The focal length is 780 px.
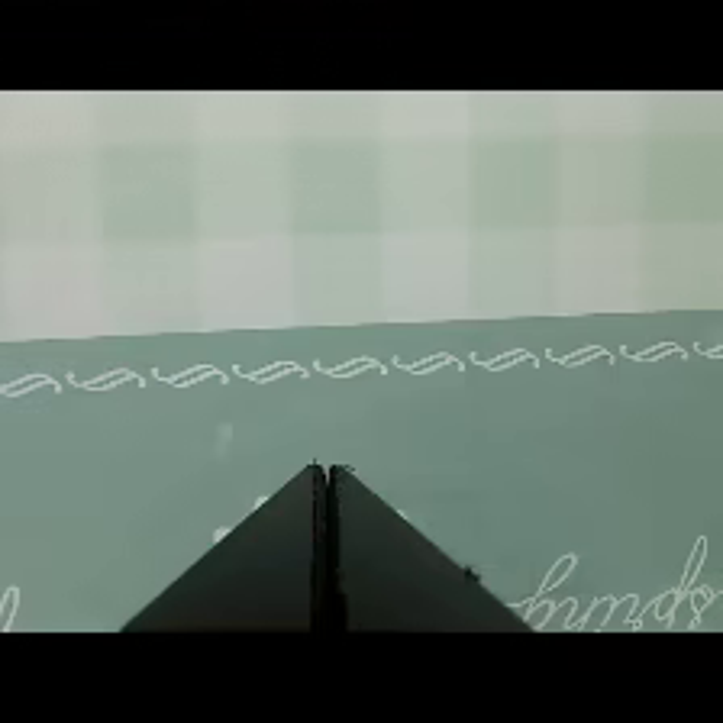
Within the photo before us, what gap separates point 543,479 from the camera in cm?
35.3

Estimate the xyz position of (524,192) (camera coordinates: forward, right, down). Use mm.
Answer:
(341, 82, -80)

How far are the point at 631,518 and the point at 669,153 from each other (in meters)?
0.166

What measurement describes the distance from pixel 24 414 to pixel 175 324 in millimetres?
74

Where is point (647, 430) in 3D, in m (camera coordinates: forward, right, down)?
(0.356, 0.142, 0.026)

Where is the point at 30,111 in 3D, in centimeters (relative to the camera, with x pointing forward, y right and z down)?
(31.7, -12.5, -10.8)

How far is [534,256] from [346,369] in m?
0.097

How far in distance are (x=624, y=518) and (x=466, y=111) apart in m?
0.198

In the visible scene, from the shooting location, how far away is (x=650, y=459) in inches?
14.08

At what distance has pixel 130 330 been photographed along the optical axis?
32.9cm

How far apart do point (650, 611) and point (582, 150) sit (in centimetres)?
21.5

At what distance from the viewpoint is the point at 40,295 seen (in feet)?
1.063

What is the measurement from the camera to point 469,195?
0.338m

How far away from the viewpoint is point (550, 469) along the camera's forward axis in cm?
35.3

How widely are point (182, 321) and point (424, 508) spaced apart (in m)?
0.135

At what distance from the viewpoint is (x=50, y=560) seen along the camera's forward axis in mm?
335

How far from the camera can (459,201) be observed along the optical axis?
33.8cm

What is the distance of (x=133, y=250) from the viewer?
0.326 m
